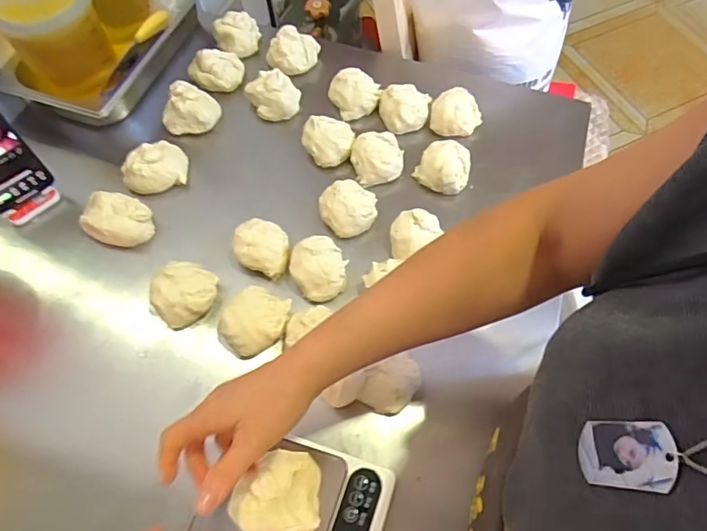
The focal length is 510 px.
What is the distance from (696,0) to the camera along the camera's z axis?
206.5 cm

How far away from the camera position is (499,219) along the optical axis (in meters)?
0.367

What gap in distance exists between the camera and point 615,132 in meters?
1.685

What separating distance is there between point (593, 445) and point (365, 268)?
0.430m

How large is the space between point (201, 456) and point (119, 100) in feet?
1.716

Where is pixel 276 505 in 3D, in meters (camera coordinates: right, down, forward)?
(-0.066, 0.209, 0.447)

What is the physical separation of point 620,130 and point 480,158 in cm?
128.2

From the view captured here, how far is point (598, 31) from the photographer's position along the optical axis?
1.935 m

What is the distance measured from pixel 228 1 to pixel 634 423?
1205 mm

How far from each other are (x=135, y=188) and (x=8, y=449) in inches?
22.96

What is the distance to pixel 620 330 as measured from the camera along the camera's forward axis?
0.760 feet

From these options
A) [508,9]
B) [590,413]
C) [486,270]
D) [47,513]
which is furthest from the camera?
[47,513]

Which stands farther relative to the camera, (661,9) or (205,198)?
(661,9)

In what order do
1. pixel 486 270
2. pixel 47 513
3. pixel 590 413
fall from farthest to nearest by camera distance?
pixel 47 513 > pixel 486 270 > pixel 590 413

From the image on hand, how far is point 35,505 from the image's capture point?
0.963 meters

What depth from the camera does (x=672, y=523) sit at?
0.186 metres

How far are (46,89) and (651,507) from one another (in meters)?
0.808

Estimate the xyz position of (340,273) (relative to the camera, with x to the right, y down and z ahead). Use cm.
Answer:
(-1.5, 0.9, 60.2)

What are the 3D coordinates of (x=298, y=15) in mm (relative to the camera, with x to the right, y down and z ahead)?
(-123, -567, 1163)

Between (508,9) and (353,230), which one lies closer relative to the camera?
(353,230)

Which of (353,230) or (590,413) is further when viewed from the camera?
(353,230)

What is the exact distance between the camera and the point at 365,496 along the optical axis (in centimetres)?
49.0

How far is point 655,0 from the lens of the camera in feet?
6.728
